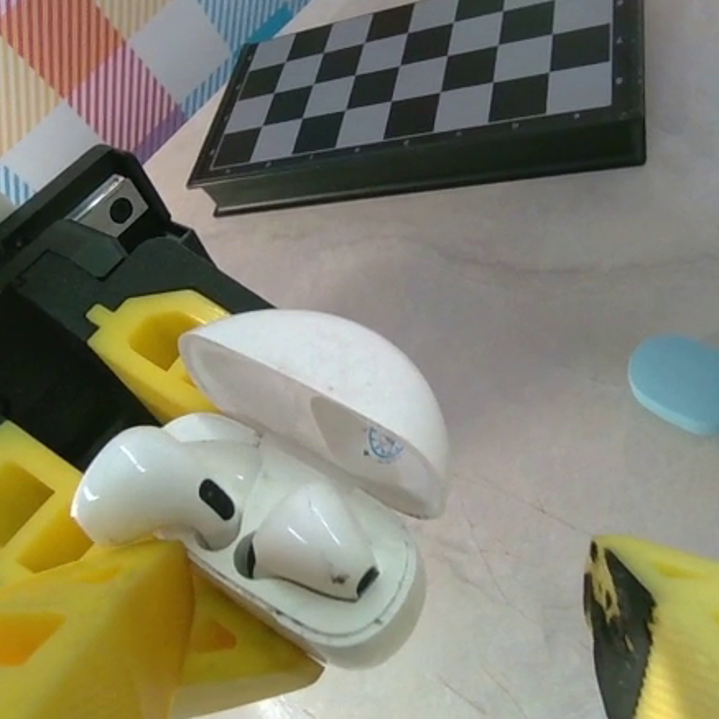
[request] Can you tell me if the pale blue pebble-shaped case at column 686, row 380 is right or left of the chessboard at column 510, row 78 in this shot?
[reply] Right.
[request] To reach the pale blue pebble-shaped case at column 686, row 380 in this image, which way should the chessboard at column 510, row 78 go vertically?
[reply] Down.
